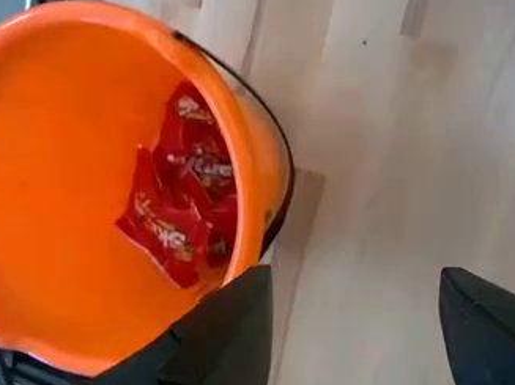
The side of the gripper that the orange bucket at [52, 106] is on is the left.
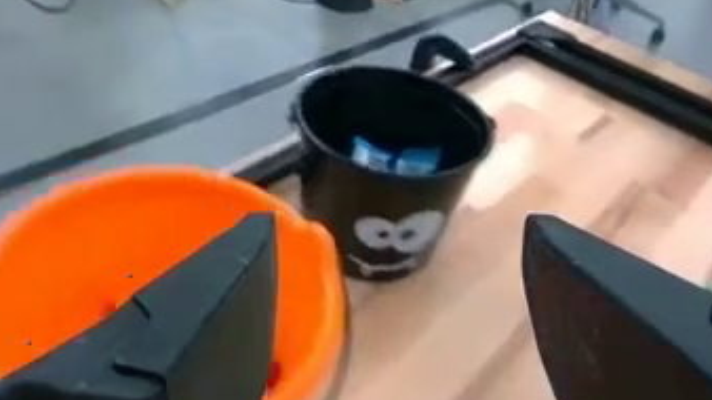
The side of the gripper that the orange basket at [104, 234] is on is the left.
